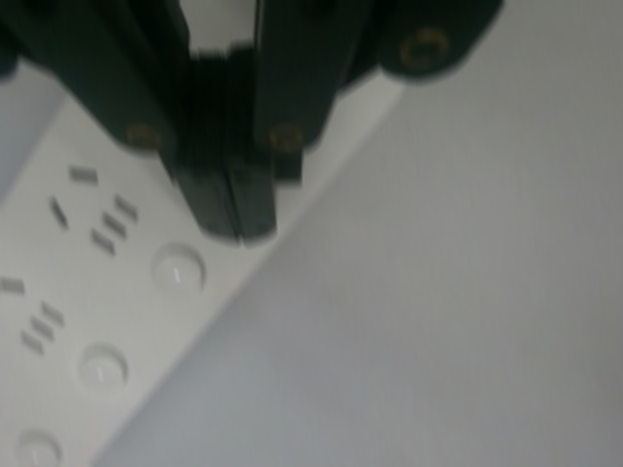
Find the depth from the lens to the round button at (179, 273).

About 12.5 centimeters

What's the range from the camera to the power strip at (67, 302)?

About 12.7 centimeters

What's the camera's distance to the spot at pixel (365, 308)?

About 16.6 centimeters

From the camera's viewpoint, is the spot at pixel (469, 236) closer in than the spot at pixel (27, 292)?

No

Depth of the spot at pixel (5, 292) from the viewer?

About 12.5 centimeters

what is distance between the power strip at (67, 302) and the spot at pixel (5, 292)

About 1.9 centimeters

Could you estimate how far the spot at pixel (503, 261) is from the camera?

About 16.3 centimeters

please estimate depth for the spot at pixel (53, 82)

About 13.7 centimeters

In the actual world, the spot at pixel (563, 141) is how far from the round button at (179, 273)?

About 13.6 centimeters

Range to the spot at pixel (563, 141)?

About 15.1 centimeters

